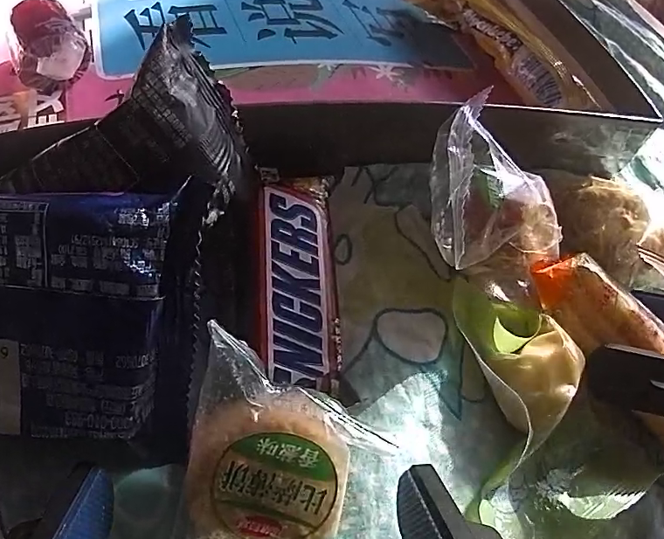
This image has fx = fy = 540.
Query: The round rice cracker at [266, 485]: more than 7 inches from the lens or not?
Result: no
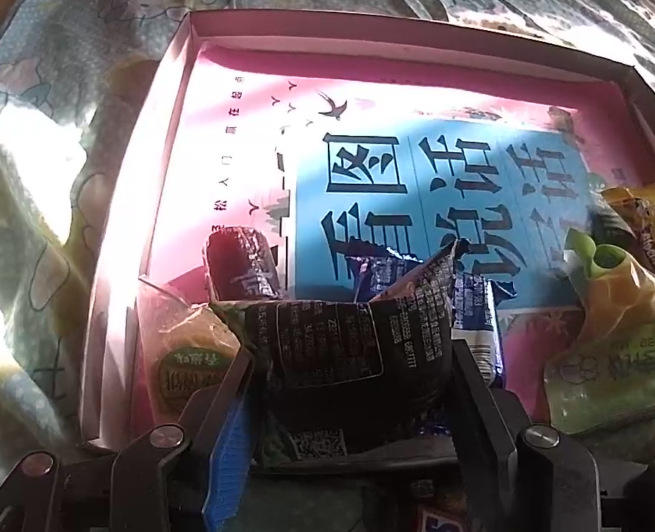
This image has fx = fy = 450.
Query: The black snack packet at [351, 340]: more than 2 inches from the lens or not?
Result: yes
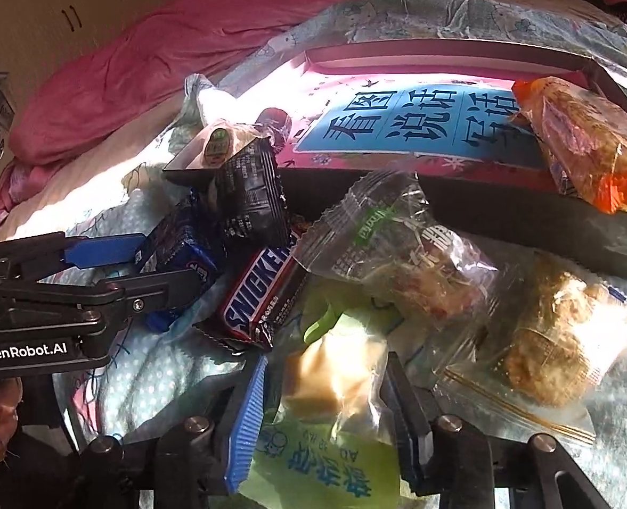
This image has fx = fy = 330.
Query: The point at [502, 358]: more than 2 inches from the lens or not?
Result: yes
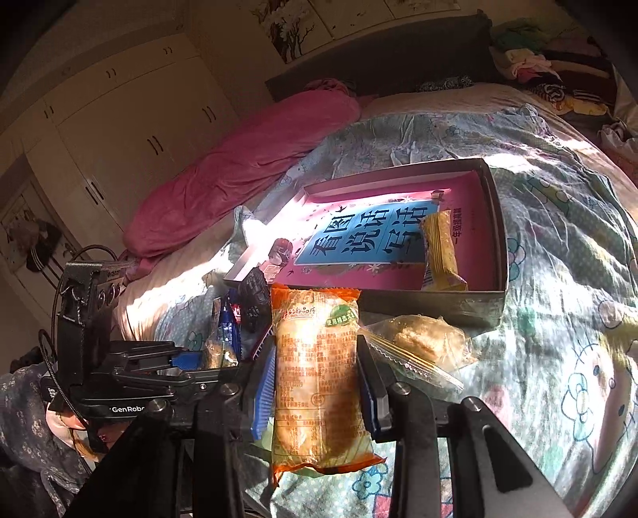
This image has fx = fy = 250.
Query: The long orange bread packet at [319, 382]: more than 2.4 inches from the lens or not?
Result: yes
